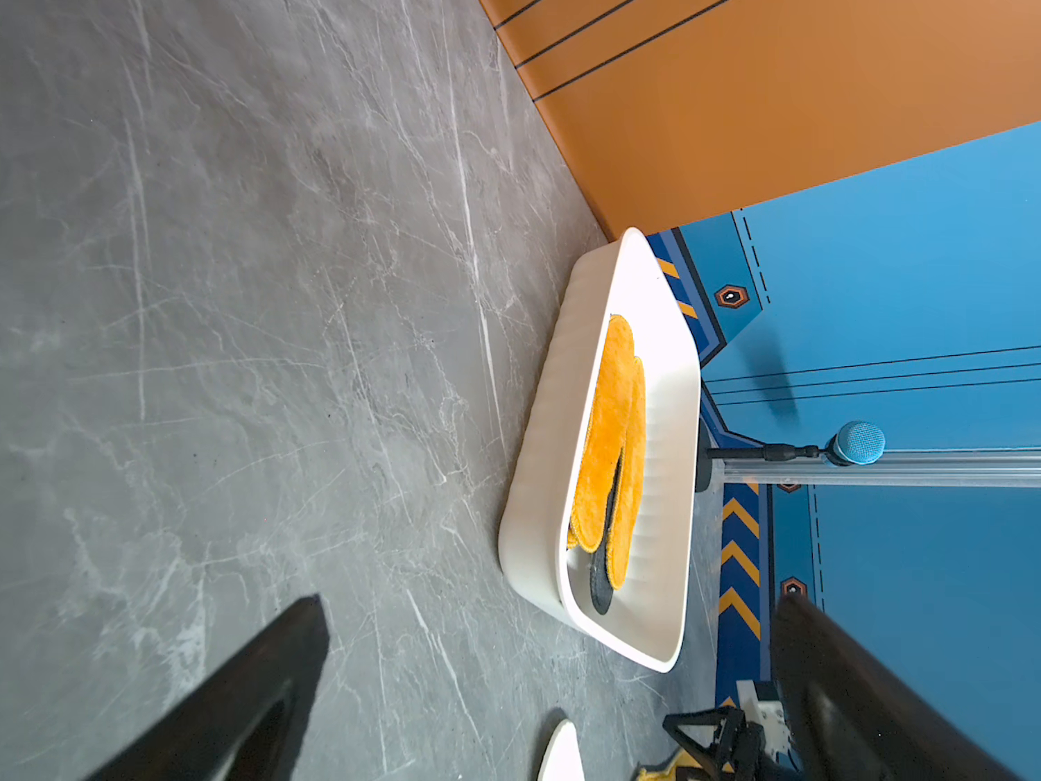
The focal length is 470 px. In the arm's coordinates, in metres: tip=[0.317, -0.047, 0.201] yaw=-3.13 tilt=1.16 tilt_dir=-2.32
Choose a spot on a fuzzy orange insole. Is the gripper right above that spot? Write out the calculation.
Fuzzy orange insole: at (612, 404)
Spot straight below the gripper: (174, 556)
Error right in the picture ≈ 0.307 m
Error up in the picture ≈ 0.095 m
Picture right, in the arm's axes = (cos(yaw), sin(yaw)) = (cos(-3.13), sin(-3.13)) = (-1.000, -0.012)
Picture up, in the arm's axes = (-sin(yaw), cos(yaw)) = (0.012, -1.000)
Move = error right × picture right + error up × picture up = 0.307 × (-1.000, -0.012) + 0.095 × (0.012, -1.000) = (-0.306, -0.099) m
Goal = tip + move = (0.317, -0.047) + (-0.306, -0.099) = (0.011, -0.146) m
Length of the move = √((-0.306)² + (-0.099)²) = 0.322 m
Lined up (within 0.02 m)? 0.322 ≥ 0.02, so no
